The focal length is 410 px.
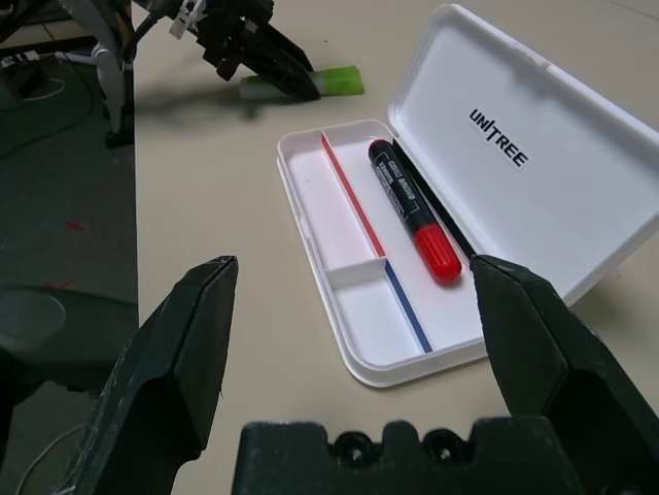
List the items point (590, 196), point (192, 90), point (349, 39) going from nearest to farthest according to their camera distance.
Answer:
point (590, 196) → point (192, 90) → point (349, 39)

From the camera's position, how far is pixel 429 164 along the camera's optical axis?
272 mm

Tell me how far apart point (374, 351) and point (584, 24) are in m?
0.471

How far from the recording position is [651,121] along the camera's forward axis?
0.315 meters

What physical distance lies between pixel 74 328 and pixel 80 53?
196.2 cm

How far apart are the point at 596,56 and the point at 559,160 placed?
0.292 m

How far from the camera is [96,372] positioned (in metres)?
0.405

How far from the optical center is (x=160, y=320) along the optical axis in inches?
3.36

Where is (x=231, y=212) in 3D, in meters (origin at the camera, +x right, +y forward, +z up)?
(-0.060, 0.269, 0.023)

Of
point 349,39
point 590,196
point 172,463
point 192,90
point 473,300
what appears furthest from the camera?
point 349,39

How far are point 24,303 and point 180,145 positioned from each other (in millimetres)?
216

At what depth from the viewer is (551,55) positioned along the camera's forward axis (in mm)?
396

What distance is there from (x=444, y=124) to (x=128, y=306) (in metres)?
0.388

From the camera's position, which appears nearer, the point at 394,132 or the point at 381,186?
the point at 381,186

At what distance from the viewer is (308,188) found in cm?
28.0

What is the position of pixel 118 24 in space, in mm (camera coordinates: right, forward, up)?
(-708, 1403, 776)

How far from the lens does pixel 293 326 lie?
210 millimetres

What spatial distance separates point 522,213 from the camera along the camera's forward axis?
20.7 cm

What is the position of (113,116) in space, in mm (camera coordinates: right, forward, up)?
(-778, 1506, 489)

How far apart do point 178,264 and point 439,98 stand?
19.8 centimetres

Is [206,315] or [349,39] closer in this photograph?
[206,315]

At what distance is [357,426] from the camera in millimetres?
175

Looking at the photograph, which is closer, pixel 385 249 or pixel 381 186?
pixel 385 249
